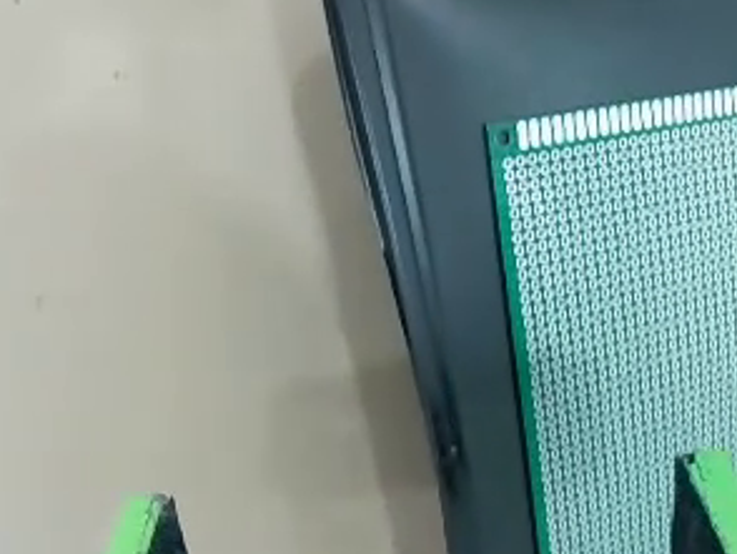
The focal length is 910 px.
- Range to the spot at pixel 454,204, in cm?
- About 16.8 centimeters from the camera.
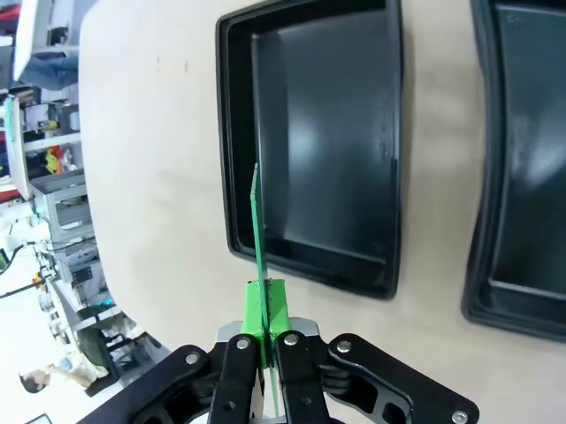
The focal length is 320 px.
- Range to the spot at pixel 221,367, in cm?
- About 9.5 centimeters from the camera.
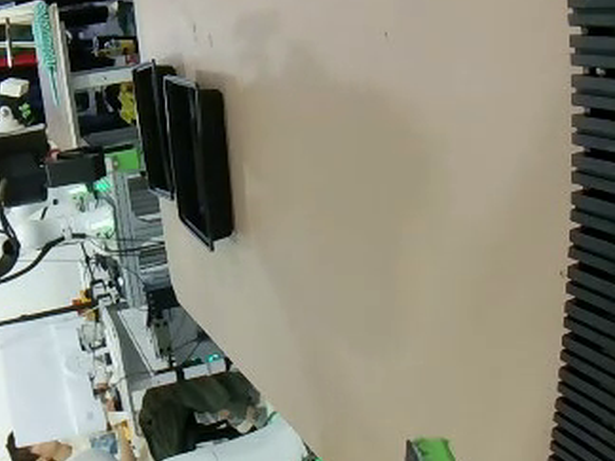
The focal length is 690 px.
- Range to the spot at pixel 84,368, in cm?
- About 269.5 centimeters from the camera.
